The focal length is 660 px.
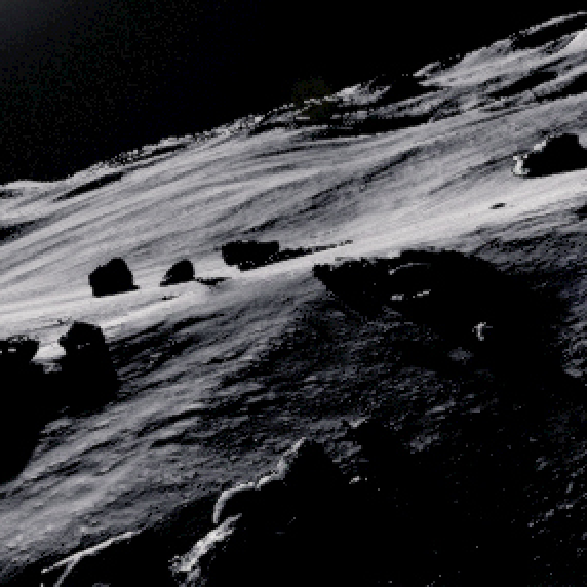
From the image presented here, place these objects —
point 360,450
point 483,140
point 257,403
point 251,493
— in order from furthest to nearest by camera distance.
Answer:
point 483,140 → point 257,403 → point 360,450 → point 251,493

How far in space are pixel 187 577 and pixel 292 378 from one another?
5.03 meters

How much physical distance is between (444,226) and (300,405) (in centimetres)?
1327

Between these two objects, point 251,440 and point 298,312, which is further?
point 298,312

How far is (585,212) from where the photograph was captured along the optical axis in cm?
1907

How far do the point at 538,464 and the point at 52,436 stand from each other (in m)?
8.96

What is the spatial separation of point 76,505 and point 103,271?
35425 mm

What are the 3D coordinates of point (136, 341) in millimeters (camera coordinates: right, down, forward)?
(-3580, 984, 17449)

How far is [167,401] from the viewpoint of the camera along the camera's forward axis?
13.5 meters

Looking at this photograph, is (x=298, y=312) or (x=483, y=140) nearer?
(x=298, y=312)

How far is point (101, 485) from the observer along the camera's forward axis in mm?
11277

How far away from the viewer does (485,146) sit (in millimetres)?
66215

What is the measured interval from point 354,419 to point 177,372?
4853 millimetres

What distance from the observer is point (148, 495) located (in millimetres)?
10697

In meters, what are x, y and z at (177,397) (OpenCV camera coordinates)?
(-1.99, 1.79, 13.48)

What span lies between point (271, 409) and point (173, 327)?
6.18 meters

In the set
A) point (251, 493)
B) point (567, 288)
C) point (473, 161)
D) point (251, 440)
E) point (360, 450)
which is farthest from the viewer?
point (473, 161)

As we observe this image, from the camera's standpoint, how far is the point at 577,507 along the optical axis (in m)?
8.27

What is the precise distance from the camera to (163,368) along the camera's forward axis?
15.2 m

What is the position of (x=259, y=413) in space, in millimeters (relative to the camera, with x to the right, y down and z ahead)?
(-445, 1929, 12034)

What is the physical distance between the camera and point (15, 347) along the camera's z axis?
17828 millimetres

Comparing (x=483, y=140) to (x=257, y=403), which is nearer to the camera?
(x=257, y=403)

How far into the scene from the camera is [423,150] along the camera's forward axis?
249ft
